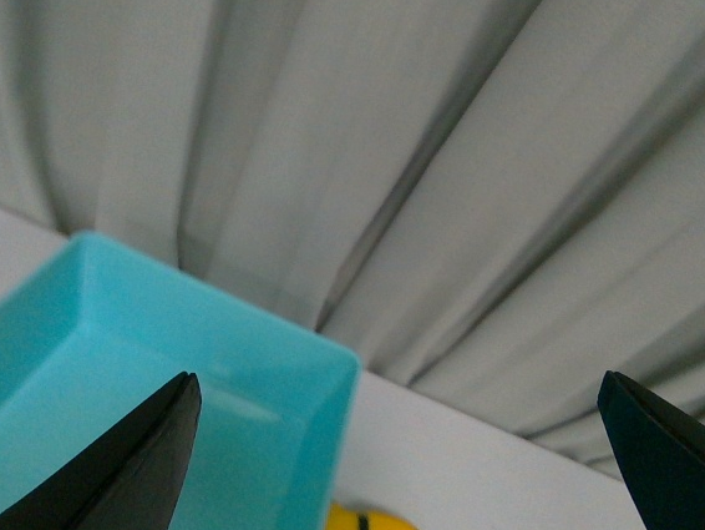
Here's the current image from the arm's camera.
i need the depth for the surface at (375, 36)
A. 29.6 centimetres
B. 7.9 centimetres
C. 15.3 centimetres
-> A
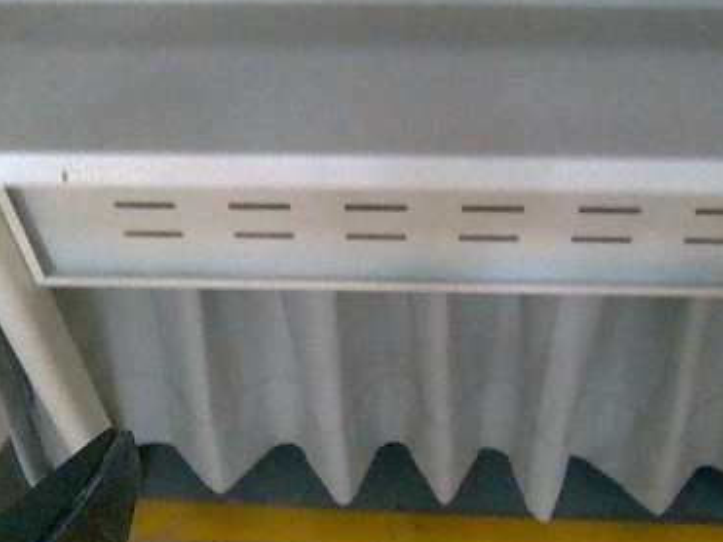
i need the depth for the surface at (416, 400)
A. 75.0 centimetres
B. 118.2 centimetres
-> A
